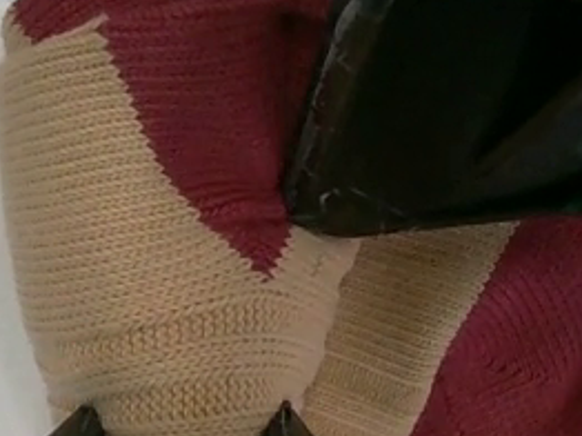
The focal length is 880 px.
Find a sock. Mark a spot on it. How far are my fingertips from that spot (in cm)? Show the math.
Where the fingertips would meet: pixel (186, 427), depth ≈ 14.9 cm
Sock: pixel (163, 45), depth ≈ 11.7 cm
Ahead = object depth − fingertip depth = 11.7 − 14.9 = -3.2 cm
Right of the fingertips ≈ -0.2 cm
Down from the fingertips ≈ -5.5 cm
Total distance = √(ahead² + right² + down²) = √((-3.2)² + (-0.2)² + (-5.5)²) = 6.4 cm
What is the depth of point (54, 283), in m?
0.129
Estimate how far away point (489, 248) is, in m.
0.159
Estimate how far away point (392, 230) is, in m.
0.125
